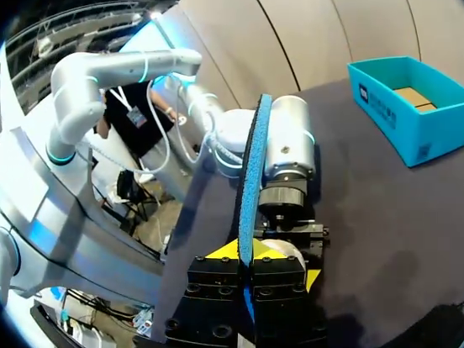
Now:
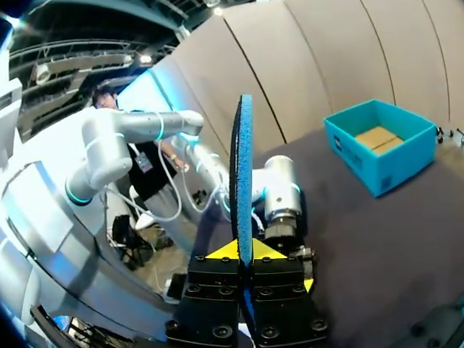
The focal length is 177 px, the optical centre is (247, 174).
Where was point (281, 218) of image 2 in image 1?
[286, 176]
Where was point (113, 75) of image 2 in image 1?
[122, 34]
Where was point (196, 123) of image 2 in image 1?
[192, 61]
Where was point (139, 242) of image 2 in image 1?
[144, 196]
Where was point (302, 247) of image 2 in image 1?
[311, 222]
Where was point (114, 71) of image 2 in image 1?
[122, 30]
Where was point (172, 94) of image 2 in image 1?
[179, 43]
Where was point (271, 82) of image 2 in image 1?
[287, 30]
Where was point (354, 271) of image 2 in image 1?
[374, 262]
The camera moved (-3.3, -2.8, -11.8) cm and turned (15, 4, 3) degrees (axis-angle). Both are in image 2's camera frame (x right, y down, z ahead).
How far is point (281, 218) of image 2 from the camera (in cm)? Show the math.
In image 1: (286, 176)
Lens distortion: small
With the camera's turn undone = (286, 176) rotated by (-15, -4, -3) degrees = (276, 221)
Shift in x = 276 - 281 = -5 px, too small to triangulate
Depth ≈ 38.8 cm
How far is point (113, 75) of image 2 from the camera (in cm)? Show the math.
In image 1: (122, 34)
Lens distortion: too large to triangulate
Depth ≈ 426.7 cm
